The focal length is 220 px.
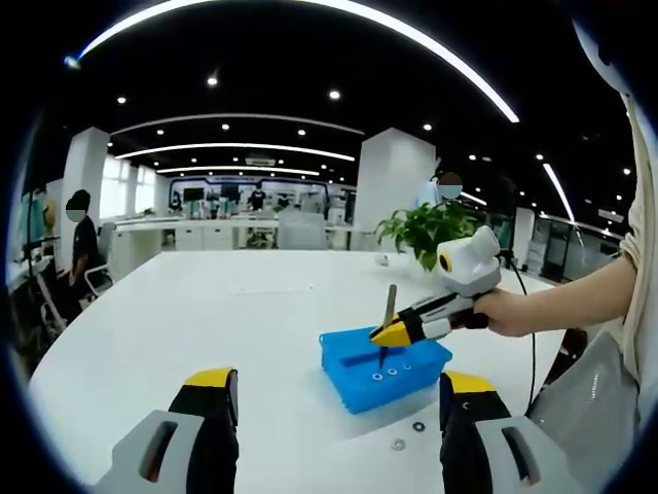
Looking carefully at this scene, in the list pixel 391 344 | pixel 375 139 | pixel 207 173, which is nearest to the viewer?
pixel 391 344

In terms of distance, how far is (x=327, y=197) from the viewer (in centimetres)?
497.8

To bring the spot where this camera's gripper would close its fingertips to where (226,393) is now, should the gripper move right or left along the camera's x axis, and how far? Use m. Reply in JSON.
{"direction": "left", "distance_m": 0.053}

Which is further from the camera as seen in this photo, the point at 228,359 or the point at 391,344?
the point at 228,359

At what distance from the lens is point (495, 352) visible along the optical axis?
1.141 ft

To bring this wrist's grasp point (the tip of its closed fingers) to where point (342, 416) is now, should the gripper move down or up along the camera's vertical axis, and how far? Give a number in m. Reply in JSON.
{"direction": "down", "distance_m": 0.120}

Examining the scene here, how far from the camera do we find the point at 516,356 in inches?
12.77

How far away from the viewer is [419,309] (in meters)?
0.272

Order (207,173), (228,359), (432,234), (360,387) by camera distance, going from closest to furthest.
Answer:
(360,387), (228,359), (432,234), (207,173)

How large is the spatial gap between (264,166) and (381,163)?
10.184 feet

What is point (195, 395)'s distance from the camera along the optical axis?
0.209ft

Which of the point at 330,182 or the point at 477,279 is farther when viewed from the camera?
the point at 330,182

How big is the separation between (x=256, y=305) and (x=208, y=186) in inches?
222.34

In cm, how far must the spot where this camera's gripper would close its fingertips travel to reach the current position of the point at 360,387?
11.9

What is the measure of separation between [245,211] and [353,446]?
18.131ft

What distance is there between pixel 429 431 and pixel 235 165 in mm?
5898

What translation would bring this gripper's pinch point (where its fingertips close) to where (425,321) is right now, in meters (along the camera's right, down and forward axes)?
(0.092, 0.003, 0.116)

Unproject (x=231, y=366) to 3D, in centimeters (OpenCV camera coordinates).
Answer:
(-16.4, 14.8, 27.2)

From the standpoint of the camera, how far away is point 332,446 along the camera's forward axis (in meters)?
0.174

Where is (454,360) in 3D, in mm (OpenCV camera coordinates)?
(209, 171, 335)

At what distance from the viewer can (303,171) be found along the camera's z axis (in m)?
4.878

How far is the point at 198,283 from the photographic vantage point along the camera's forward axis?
552 mm

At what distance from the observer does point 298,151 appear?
4.649 metres

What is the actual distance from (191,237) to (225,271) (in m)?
2.090

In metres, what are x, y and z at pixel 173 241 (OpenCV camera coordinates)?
(-3.429, -0.539, 3.440)

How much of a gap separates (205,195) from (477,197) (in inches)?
266.81

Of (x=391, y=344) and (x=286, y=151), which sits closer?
(x=391, y=344)
